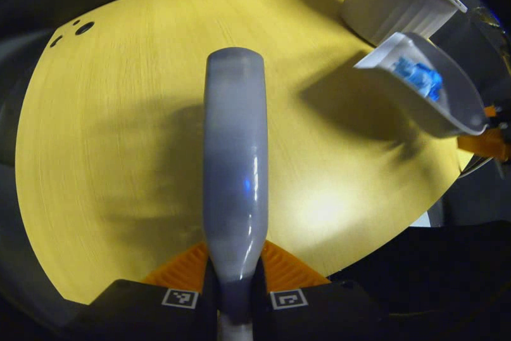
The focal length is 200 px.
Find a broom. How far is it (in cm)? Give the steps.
Pixel: (235, 157)
Opposite edges: (202, 210), (268, 210)
Size in the image = 268 - 202 = 66 px
Actual size ≈ 3.6 cm
Distance from the camera = focal length · actual size / size in the image = 200 · 3.6 / 66 = 10.9 cm
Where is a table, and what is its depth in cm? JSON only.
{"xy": [116, 138], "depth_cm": 20.9}
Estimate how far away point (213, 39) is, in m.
0.241
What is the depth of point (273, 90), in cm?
22.4
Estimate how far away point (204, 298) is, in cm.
6.6
